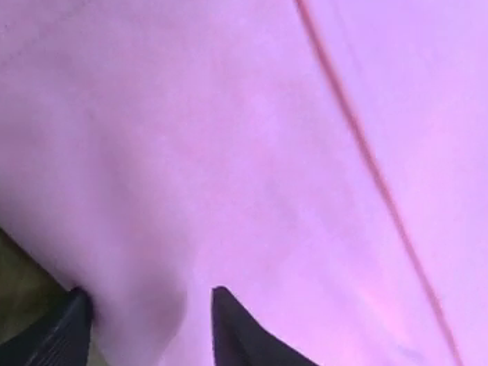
1. If the end effector travels 4 cm straight along where it's pointed, does it stop short of the pink cloth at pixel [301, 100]?
Options: Yes | No
Yes
2. Check whether the end effector's approach axis comes within 2.5 cm of the pink cloth.
Options: No | Yes
No
